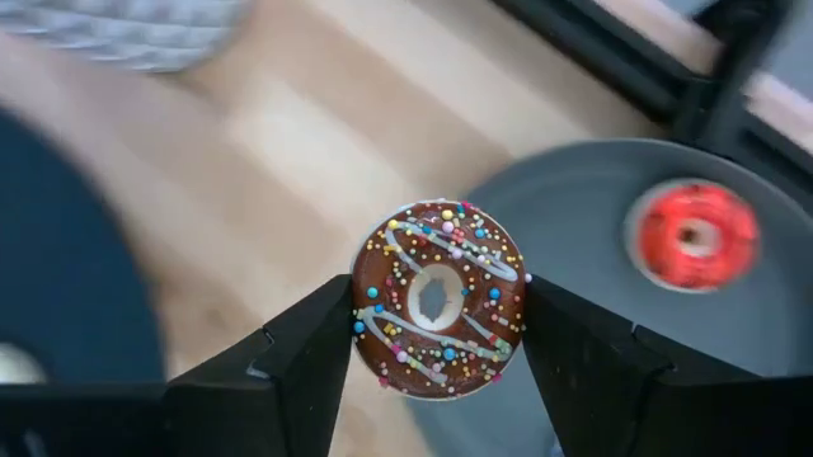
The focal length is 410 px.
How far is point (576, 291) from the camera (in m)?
0.204
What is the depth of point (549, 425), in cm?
21.3
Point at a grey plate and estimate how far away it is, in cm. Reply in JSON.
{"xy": [560, 198], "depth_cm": 20.1}
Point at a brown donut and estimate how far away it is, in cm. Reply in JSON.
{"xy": [433, 359], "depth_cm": 9.5}
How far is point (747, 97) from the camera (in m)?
0.161
